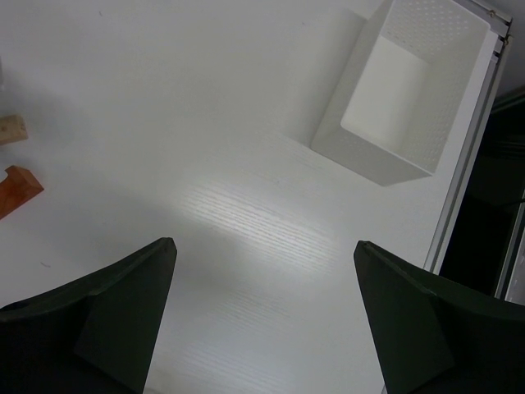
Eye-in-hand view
(1) I need the approach-axis distance from the fingertips to the white rectangular tray near (410,89). (Unit: m) Roughly is fine. Reply in plain English.
Solution: The remaining forward travel before the fingers are even with the white rectangular tray near (410,89) is 0.34 metres.
(2) Which direction and how far sideways to align the fingertips with the white rectangular tray near (410,89), in m? Roughly is fine. Reply in plain English.
Solution: Seen from the wrist camera, the white rectangular tray near (410,89) is offset from the fingertips by 0.21 metres to the right.
